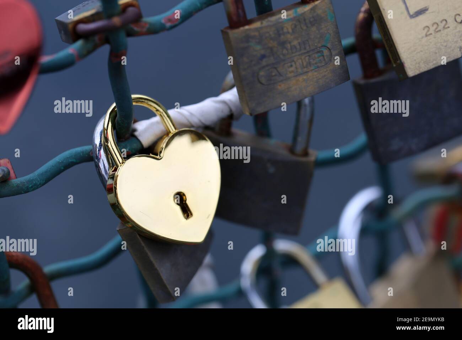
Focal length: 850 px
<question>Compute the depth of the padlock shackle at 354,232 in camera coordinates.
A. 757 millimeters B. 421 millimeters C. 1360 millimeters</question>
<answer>B</answer>
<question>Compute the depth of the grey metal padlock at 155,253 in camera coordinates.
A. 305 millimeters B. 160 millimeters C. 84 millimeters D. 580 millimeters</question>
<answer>A</answer>
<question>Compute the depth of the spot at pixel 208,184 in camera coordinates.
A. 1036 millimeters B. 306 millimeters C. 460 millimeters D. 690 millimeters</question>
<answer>B</answer>
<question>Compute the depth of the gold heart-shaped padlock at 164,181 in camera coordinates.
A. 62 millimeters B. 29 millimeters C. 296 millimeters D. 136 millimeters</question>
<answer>C</answer>
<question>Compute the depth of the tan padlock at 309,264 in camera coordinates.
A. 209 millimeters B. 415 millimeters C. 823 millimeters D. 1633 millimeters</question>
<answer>B</answer>
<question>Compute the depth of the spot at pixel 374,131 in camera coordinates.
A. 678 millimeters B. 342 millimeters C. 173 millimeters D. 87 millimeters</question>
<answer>B</answer>
